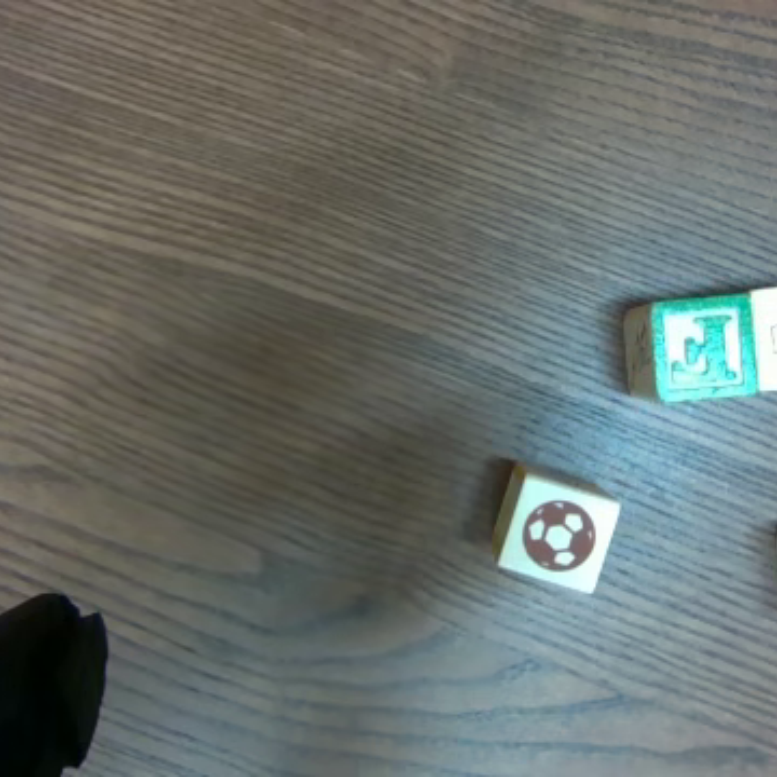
How wide is the ball-marked cube at (560, 514), so I know how far to open the claw? Reply in plain English.
Width-wise, the ball-marked cube at (560, 514) comes in at 3.3 cm.
In the actual world, the ball-marked cube at (560, 514) is how far from the green-faced cube at (689, 335)? Reply in plain English.
The green-faced cube at (689, 335) lies at a distance from the ball-marked cube at (560, 514) of about 6.6 cm.
